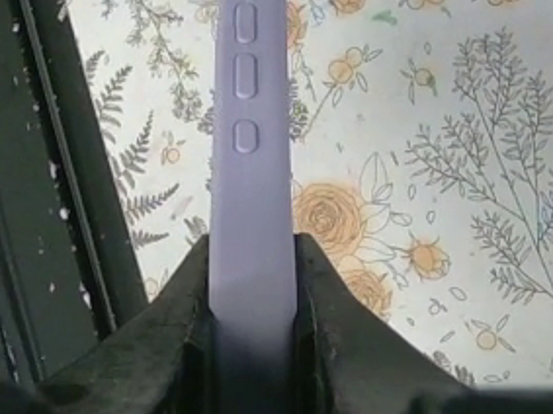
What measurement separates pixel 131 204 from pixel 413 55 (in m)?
0.172

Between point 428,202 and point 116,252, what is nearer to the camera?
point 428,202

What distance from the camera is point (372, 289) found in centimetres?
39.2

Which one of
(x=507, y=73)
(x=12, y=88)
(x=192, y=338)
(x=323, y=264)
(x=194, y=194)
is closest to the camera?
(x=192, y=338)

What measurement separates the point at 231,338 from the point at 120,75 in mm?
341

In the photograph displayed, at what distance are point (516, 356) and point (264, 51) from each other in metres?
0.287

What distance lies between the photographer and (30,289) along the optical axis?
0.445m

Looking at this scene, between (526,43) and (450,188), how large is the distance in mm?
79

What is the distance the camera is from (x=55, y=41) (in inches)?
17.26

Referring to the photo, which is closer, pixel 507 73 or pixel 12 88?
pixel 507 73

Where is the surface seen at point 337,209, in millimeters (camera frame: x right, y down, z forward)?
(31, 1, 395)

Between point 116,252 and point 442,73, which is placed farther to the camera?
point 116,252

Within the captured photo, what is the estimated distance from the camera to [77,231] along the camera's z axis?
0.438 m

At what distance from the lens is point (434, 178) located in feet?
1.250

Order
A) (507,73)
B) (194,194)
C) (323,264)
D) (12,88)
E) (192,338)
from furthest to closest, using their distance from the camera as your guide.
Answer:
(12,88)
(194,194)
(507,73)
(323,264)
(192,338)

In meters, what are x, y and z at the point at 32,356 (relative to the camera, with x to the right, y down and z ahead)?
(-0.142, 0.086, 0.447)

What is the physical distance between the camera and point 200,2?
410mm

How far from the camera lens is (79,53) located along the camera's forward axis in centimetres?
43.3

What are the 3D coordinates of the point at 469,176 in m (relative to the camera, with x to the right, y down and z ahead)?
(0.095, -0.015, 0.376)

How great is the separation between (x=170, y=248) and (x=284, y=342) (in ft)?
1.047

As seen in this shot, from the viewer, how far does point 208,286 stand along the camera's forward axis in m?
0.114

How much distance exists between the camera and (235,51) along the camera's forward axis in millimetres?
131
